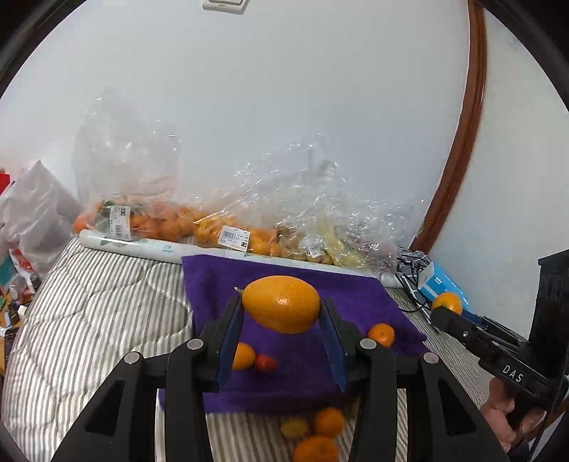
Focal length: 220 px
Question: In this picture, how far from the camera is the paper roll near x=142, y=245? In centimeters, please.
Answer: around 29.1 cm

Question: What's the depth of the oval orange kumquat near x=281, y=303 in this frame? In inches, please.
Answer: around 4.2 in

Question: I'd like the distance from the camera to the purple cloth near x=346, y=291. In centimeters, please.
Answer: around 38.1 cm

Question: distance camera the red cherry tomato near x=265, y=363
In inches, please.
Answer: around 8.0 in

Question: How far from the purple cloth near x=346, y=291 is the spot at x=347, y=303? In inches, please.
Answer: around 1.0 in

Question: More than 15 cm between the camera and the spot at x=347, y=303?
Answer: yes

